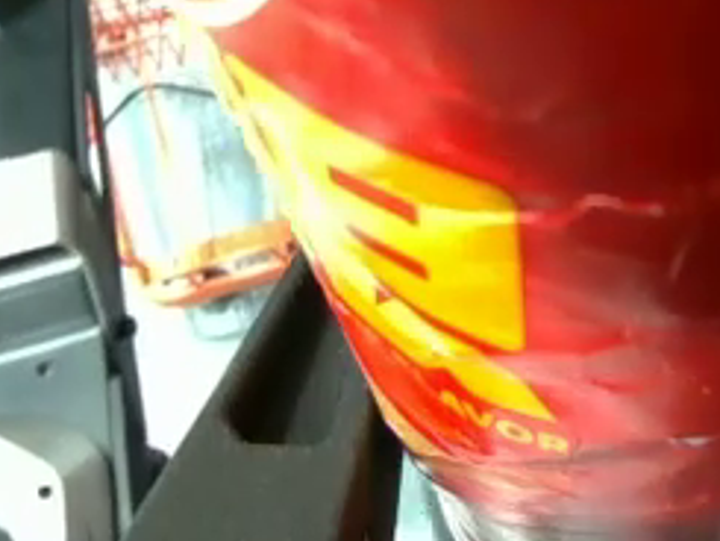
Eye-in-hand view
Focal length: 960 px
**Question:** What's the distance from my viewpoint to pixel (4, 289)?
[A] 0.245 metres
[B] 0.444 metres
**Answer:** [B]

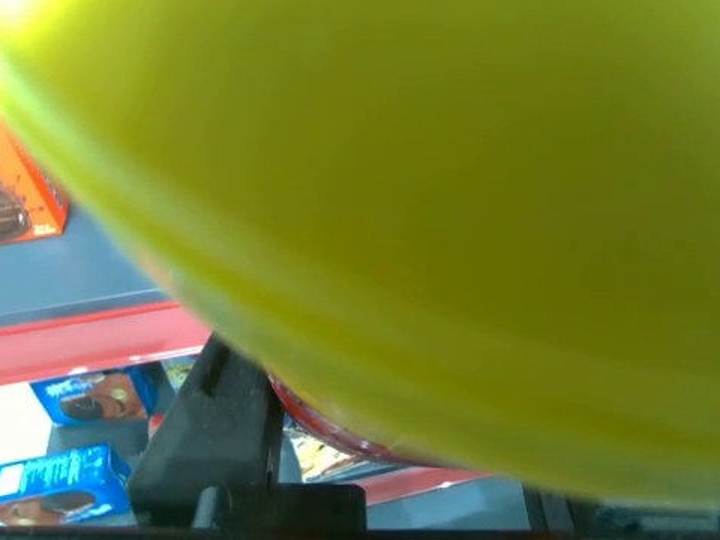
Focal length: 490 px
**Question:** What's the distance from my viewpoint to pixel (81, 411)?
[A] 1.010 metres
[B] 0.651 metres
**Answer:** [B]

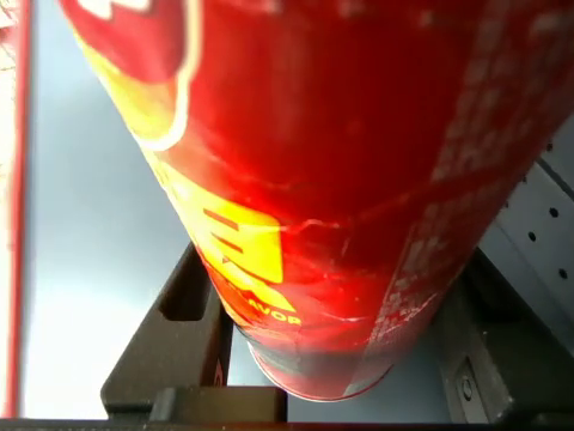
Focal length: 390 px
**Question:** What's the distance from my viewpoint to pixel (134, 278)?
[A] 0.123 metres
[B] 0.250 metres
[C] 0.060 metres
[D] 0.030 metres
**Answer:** [B]

